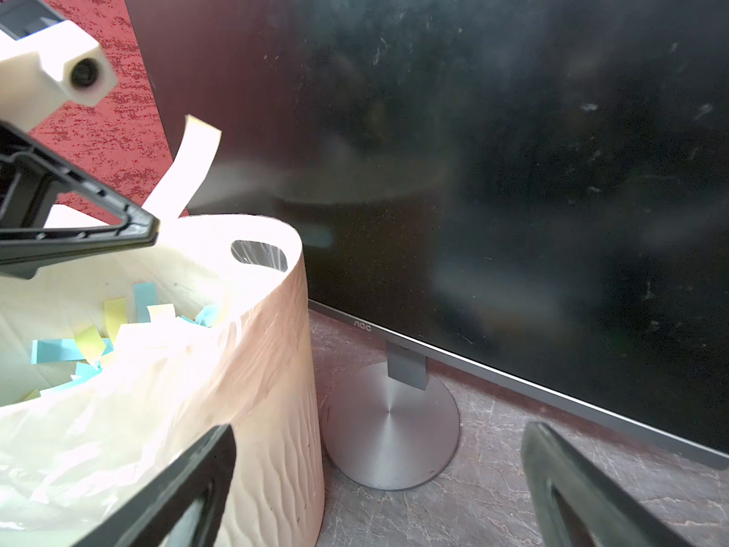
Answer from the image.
Estimate the distance between the fingertips and the sticky note at (143, 289). In mm, please.

From the fingertips, the distance to the sticky note at (143, 289) comes to 359 mm.

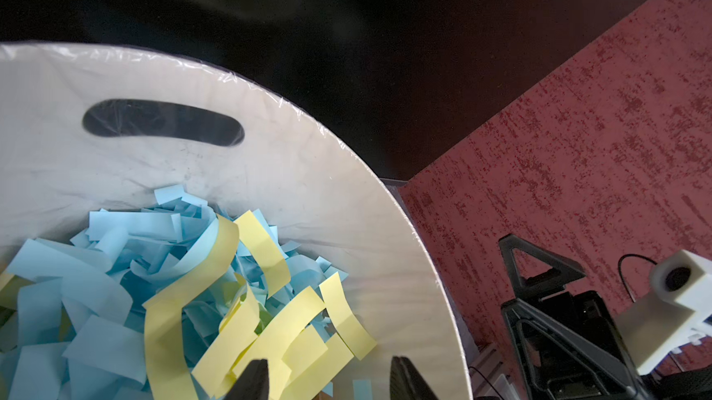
Estimate the distance between the fingertips and the sticky note at (361, 344). In mm, please.

From the fingertips, the distance to the sticky note at (361, 344) comes to 133 mm.

